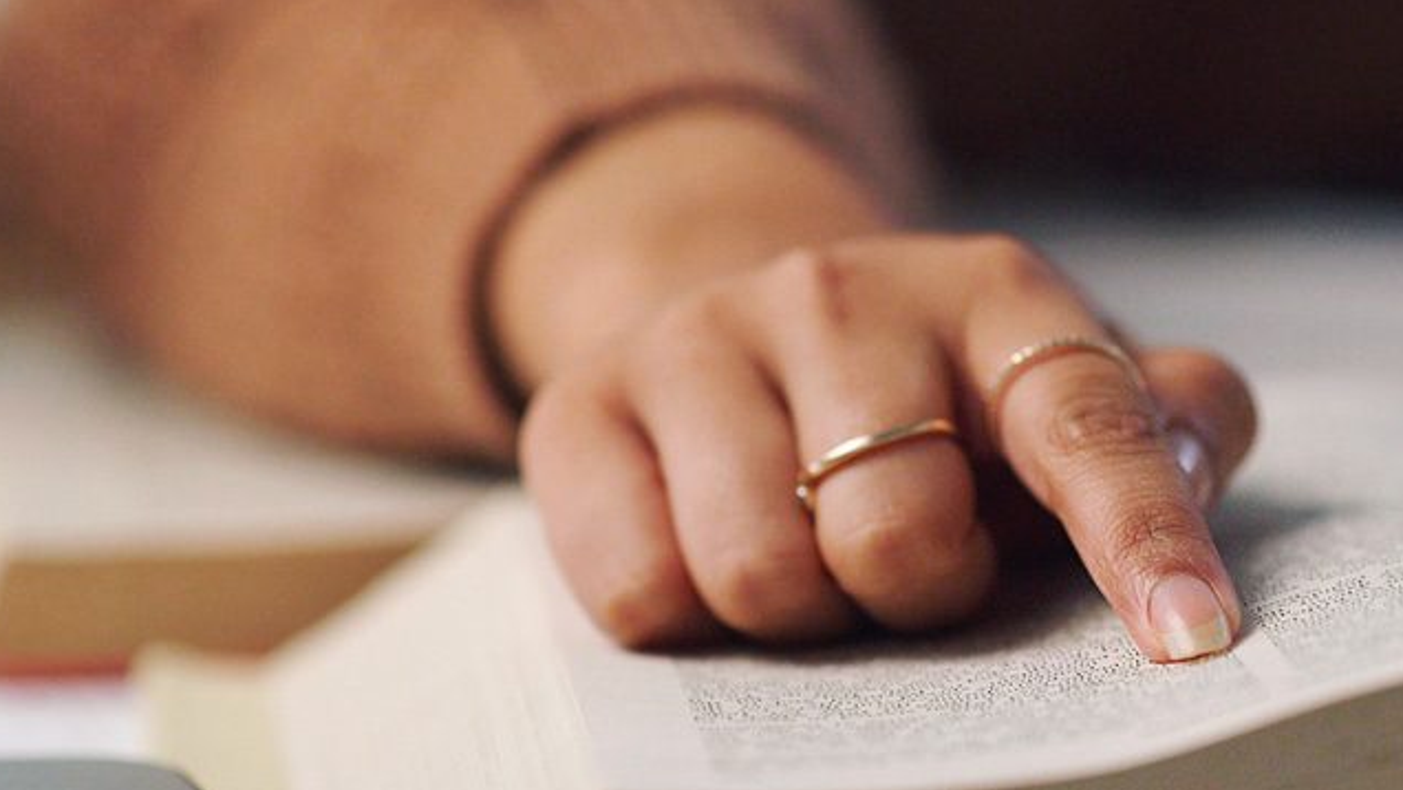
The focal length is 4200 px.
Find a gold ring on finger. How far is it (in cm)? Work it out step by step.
Pixel: (868, 451)
Edge pixels: (790, 490), (949, 418)
Span in pixels = √((949 − 790)² + (490 − 418)²) = 175 px
True span ≈ 2.0 cm
Distance = focal length × true span / span in pixels = 4200 × 2.0 / 175 = 48.0 cm
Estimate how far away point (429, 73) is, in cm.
65.3
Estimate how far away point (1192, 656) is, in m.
0.48
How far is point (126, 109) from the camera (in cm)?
72.0
